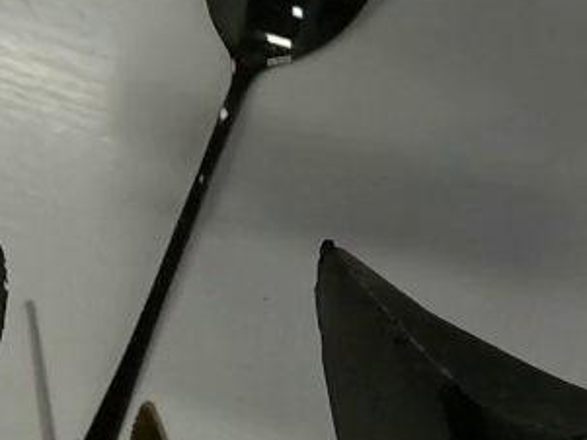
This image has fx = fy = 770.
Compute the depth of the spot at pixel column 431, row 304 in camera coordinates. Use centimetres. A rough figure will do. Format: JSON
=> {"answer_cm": 21}
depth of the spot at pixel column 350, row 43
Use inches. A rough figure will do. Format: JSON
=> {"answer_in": 7}
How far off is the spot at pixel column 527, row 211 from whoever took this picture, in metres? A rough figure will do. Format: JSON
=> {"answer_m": 0.20}
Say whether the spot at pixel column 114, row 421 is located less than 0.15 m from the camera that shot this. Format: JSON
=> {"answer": false}
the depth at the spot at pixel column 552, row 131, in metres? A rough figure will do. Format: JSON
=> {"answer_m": 0.20}
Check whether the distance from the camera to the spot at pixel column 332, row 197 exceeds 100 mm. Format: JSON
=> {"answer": true}
